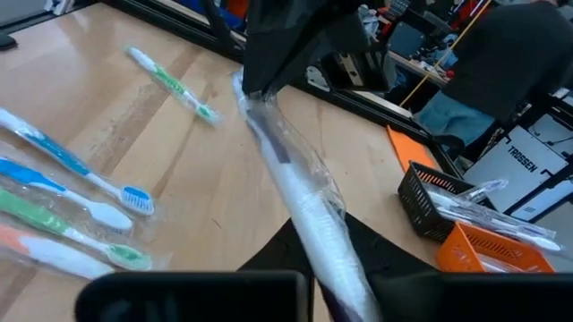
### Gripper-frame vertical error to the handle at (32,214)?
4.8 cm down

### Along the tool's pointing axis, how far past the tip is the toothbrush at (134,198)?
11.9 cm

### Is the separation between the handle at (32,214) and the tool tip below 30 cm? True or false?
true

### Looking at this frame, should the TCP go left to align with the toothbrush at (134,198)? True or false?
true

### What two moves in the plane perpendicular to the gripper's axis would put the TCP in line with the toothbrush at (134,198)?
13.9 cm left, 5.7 cm down

